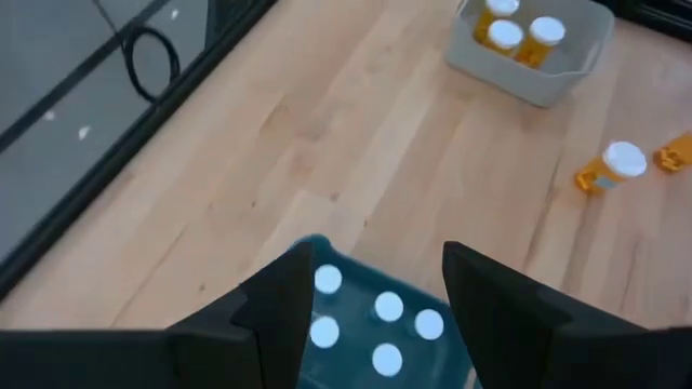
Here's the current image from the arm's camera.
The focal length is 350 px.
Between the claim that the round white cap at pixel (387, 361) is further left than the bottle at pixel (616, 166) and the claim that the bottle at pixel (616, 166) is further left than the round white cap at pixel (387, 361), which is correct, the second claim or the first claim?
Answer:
The first claim.
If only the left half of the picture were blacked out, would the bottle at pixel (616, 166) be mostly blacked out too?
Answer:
No.
